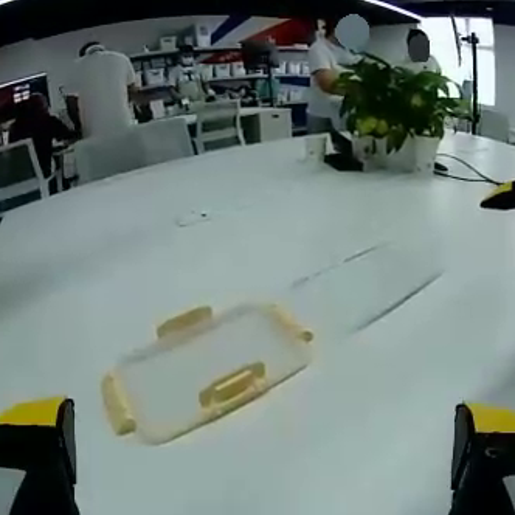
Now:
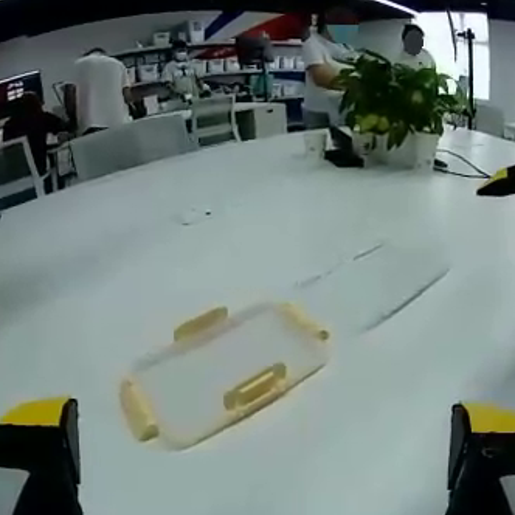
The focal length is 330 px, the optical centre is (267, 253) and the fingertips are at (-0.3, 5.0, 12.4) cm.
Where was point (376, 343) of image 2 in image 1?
[363, 345]
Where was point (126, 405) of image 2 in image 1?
[107, 400]
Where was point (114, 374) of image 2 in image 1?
[101, 369]
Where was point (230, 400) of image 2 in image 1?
[206, 398]
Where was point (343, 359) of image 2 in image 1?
[328, 360]
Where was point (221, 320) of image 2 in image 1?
[204, 319]
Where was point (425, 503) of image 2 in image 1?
[427, 505]
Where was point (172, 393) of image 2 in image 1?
[155, 389]
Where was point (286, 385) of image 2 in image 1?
[265, 384]
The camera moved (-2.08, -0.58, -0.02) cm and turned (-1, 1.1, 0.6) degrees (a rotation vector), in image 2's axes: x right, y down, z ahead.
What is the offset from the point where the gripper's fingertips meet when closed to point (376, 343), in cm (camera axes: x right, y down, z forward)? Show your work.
In image 1: (363, 345)
Lens distortion: too large to triangulate
Depth ≈ 30.8 cm
Right of the camera ≈ 10.8 cm
Down from the camera ≈ 9.0 cm
From the fingertips = (right, down, depth) − fingertips = (10.8, 9.0, 30.8) − (-0.3, 5.0, 12.4) = (11.1, 4.0, 18.4) cm
Would closing now pinch that exact spot? no
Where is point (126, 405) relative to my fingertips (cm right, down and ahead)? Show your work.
In image 1: (107, 400)
Lens distortion: too large to triangulate
Depth ≈ 25.1 cm
Right of the camera ≈ -12.6 cm
Down from the camera ≈ 13.6 cm
From the fingertips = (right, down, depth) − fingertips = (-12.6, 13.6, 25.1) − (-0.3, 5.0, 12.4) = (-12.3, 8.6, 12.7) cm
Would closing now pinch that exact spot? no
